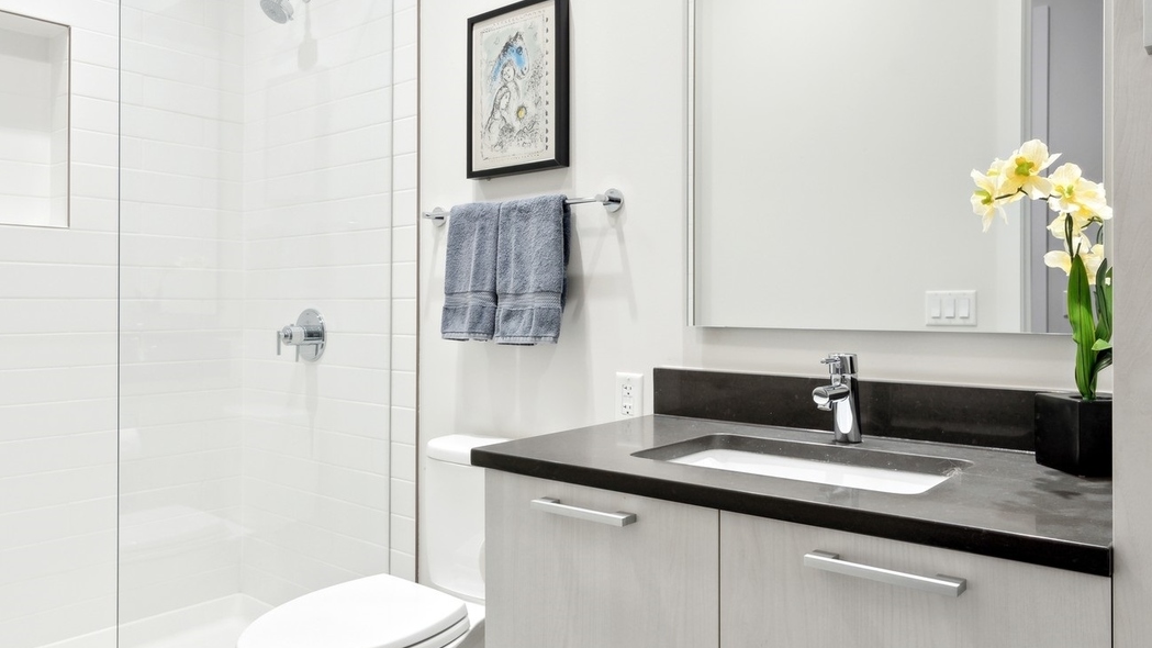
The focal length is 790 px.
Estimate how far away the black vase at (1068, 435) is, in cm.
114.5
